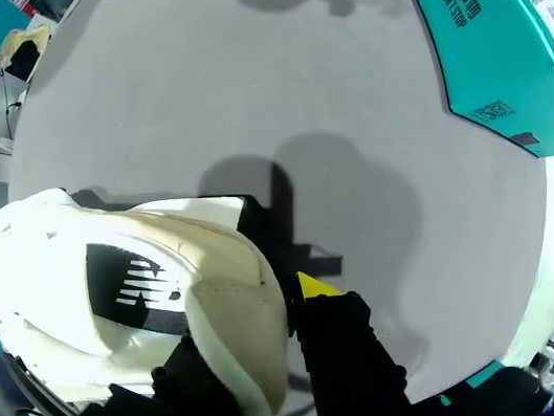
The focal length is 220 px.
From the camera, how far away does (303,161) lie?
16.1 centimetres

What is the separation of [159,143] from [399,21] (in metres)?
0.284

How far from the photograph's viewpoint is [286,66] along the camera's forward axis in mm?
157

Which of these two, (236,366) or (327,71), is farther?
(327,71)

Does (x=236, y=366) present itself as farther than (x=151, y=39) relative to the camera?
No

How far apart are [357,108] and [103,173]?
23.3 centimetres

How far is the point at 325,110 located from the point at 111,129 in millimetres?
193

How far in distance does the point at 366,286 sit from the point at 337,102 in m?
0.153

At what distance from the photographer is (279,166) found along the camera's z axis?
161mm

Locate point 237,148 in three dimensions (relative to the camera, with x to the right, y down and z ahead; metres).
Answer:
(-0.030, -0.044, 0.160)

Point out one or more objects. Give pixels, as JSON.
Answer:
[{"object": "sneaker", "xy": [128, 288]}]

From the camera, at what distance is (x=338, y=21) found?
15.5 centimetres

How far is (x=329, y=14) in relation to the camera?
0.154m

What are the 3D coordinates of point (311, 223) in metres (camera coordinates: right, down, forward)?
(0.026, 0.012, 0.164)

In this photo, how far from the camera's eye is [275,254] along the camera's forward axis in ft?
0.541

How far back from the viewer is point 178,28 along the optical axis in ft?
0.498

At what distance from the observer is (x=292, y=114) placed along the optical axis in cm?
15.9
